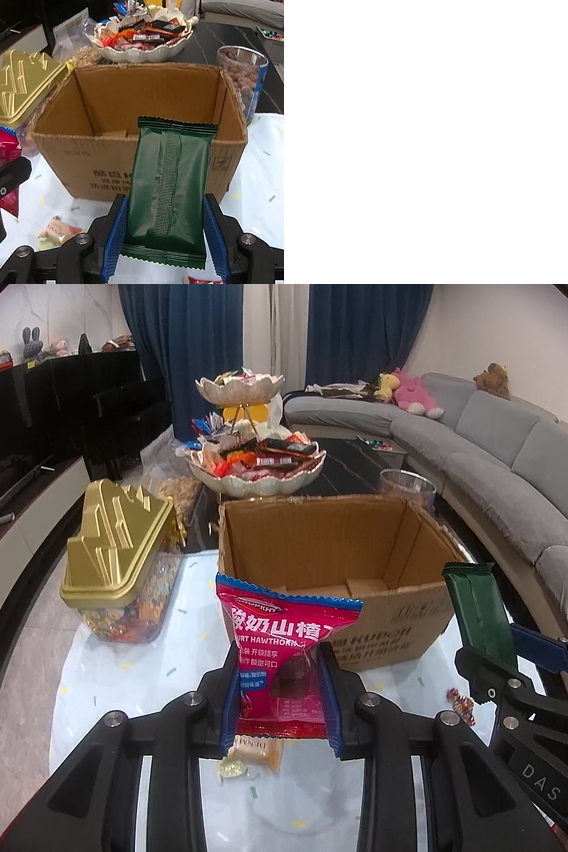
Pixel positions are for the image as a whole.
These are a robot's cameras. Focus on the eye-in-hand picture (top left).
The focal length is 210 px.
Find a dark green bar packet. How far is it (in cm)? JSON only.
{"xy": [172, 181], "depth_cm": 11.9}
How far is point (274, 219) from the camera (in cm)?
27.6
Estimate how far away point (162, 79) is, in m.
0.299
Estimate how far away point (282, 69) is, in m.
1.381
